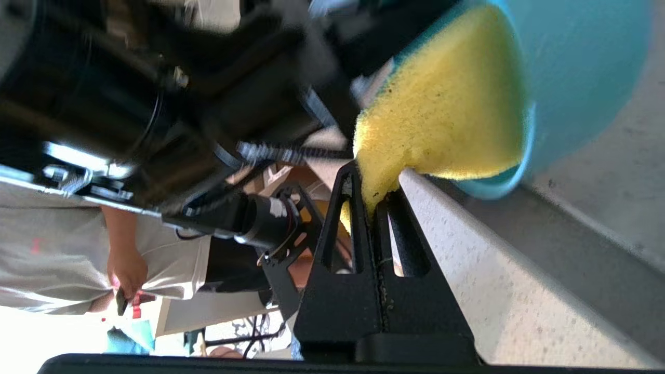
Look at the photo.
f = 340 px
**Estimate, in the real 3D scene, the distance from the surface at x=270, y=61 to the surface at x=301, y=45. I need it in centimetres. Just the number.**
1.8

**Could you estimate how far the surface at x=99, y=130 is from the camera in centimetres? Just the number.**
16.0

**If I drew a straight line from the surface at x=527, y=253 to the surface at x=81, y=91, how long would it be in centimetres? Just the number.**
34.6

